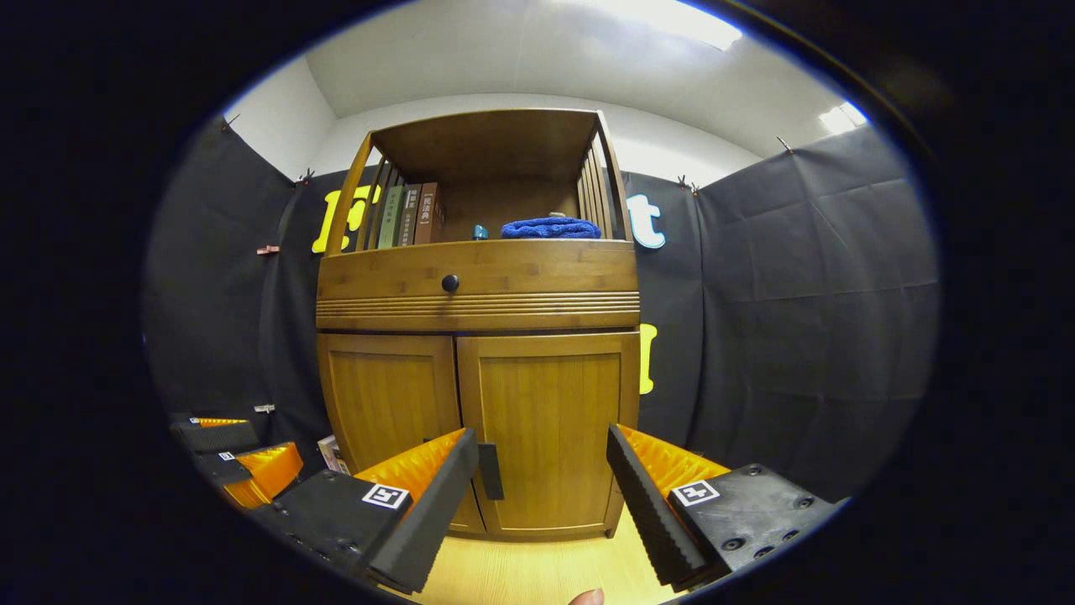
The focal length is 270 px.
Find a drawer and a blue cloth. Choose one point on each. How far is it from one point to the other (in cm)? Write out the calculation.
Drawer: at (539, 284), depth ~ 39.1 cm
Blue cloth: at (554, 225), depth ~ 49.6 cm
Gap in the image plane ~ 14.4 cm
Depth gap = 49.6 - 39.1 = 10.5 cm
Total distance = sqrt(gap in the image plane**2 + depth gap**2) = sqrt(14.4**2 + 10.5**2) = 17.8 cm
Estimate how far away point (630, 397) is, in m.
0.382
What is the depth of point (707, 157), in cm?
129.1
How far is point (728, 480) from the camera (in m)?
0.057
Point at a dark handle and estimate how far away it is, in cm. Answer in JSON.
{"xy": [487, 448], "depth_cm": 34.3}
